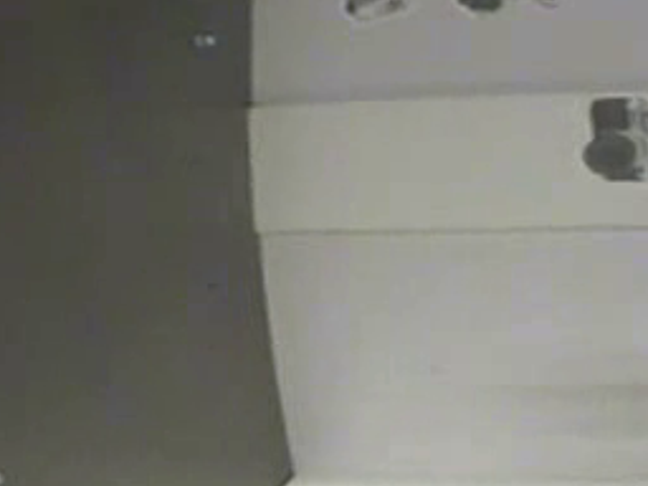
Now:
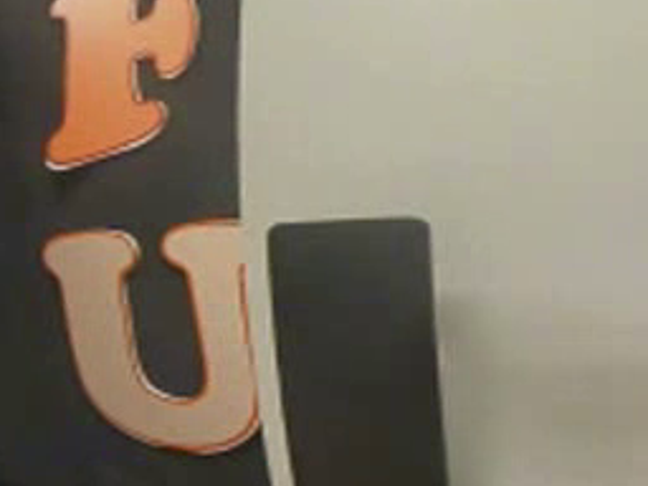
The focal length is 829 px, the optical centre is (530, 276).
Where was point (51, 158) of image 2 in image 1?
out of view
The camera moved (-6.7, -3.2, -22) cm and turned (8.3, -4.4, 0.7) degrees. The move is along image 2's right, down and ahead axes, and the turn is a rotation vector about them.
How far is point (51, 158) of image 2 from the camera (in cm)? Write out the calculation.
Match in image 1: out of view, so can't triangulate
Depth by eye ≈ 96.5 cm
